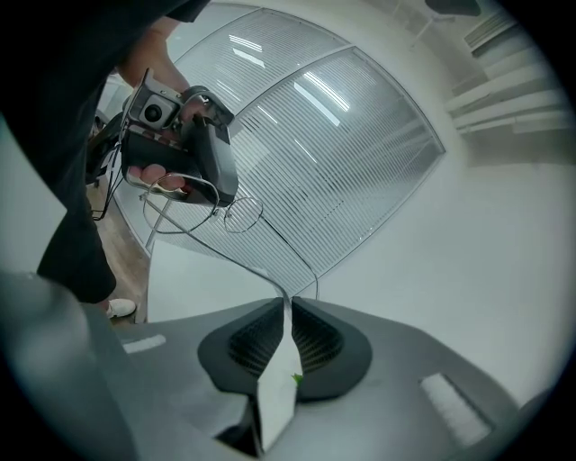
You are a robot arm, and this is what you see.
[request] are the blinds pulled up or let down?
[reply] they're let down, covering the glass.
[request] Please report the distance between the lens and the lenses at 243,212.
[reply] Looks like 72.7 centimetres.
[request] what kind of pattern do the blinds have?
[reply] they have lots of thin parallel lines.
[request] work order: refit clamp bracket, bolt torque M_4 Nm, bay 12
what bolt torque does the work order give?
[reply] M_4 Nm
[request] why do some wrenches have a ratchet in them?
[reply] so you can keep turning a bolt without taking the wrench off and repositioning it.
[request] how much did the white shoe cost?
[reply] can't tell from the photo
